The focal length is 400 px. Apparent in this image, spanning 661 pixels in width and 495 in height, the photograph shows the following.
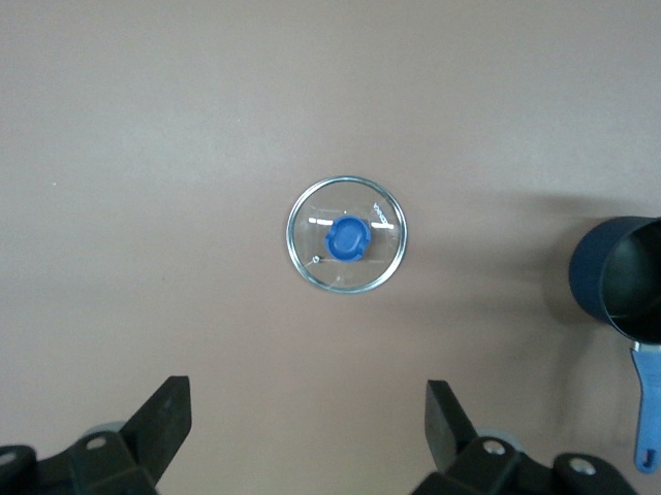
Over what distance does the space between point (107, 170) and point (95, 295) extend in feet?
0.62

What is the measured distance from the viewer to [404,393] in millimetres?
619

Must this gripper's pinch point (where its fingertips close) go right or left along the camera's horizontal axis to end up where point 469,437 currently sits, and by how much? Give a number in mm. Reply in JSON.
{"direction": "right", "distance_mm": 49}

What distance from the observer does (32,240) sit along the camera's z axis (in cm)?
59.2

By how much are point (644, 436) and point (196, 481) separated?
2.158 ft

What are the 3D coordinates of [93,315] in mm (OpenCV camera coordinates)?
(-368, 97, 608)

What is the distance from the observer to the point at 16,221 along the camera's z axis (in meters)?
0.59

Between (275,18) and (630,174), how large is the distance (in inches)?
21.55

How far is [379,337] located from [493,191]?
0.893 ft

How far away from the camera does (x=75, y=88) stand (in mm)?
560

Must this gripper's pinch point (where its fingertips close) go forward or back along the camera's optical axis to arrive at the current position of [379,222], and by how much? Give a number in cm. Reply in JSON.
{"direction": "forward", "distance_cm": 41.8}

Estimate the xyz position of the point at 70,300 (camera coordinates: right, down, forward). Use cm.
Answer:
(-40.1, 7.4, 60.5)

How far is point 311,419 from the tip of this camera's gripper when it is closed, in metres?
0.51

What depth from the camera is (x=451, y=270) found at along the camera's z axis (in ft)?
1.94

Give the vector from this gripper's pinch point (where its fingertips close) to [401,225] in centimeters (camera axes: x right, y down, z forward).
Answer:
(10.8, -10.1, 41.7)

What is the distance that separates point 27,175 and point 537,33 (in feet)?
2.46

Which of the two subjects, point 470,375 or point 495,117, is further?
point 470,375

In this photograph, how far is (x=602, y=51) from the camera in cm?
54.5

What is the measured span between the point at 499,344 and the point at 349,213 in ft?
0.99

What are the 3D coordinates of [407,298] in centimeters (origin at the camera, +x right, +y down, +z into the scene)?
(11.0, 7.0, 59.8)

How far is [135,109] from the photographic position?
56.3 centimetres

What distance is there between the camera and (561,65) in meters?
0.55

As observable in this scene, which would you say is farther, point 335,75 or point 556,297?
point 556,297

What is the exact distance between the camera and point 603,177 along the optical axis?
0.57m

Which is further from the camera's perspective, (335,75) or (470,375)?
(470,375)
